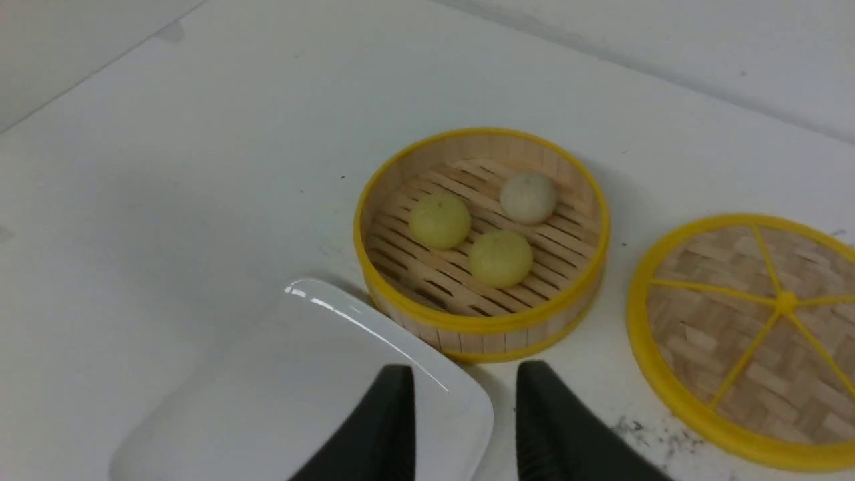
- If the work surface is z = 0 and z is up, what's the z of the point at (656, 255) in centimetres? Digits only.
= 1.9
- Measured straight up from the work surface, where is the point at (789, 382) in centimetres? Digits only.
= 3.0
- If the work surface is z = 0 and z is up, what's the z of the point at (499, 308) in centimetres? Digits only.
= 3.0
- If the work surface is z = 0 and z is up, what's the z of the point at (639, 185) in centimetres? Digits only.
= 0.0
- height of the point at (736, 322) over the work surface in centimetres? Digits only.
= 3.4
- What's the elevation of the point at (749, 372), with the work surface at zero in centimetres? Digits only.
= 3.0
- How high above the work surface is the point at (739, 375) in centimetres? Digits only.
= 2.9
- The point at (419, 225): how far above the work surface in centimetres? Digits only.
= 5.3
